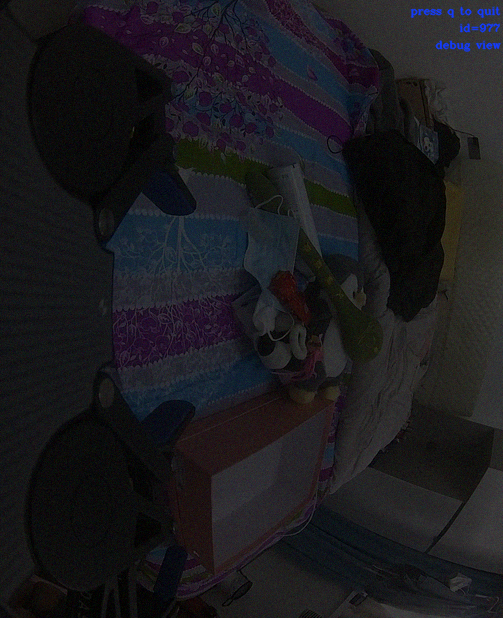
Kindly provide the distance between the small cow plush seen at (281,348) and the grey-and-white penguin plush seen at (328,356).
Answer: Around 5.2 inches
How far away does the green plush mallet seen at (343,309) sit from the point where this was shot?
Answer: Around 21.6 inches
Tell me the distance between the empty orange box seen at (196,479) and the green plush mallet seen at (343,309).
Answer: Around 15.8 inches
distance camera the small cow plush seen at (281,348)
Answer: Around 18.8 inches
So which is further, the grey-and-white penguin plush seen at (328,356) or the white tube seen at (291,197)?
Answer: The grey-and-white penguin plush
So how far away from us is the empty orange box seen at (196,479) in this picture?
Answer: Around 13.8 inches
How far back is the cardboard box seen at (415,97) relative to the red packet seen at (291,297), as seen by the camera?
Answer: Around 30.1 inches
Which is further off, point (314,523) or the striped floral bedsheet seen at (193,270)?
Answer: Point (314,523)
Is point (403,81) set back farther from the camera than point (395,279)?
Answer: Yes
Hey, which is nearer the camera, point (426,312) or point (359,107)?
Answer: Point (359,107)
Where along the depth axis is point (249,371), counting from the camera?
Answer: Around 21.1 inches
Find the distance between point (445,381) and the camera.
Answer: Around 69.4 inches
